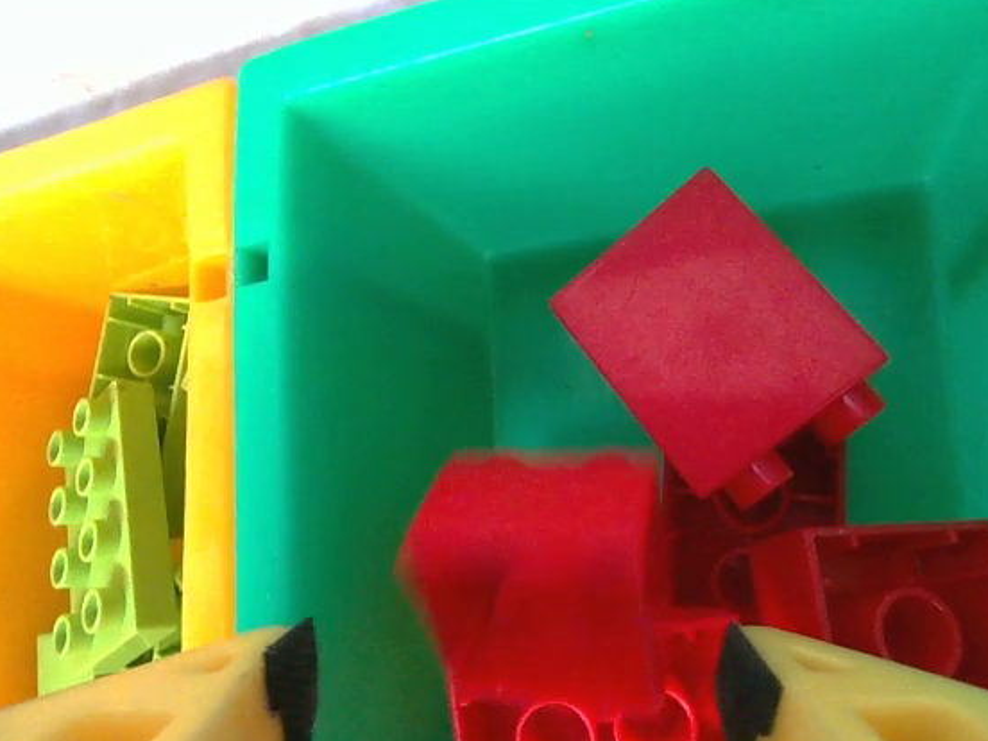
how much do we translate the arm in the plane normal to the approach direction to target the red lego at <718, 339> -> 30 mm to the right and 35 mm up.
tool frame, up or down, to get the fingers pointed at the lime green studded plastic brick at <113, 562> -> Down.
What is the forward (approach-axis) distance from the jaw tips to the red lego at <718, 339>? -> Around 27 mm.
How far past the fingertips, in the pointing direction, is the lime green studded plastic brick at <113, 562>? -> Around 57 mm.
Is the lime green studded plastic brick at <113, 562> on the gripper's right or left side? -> Left.
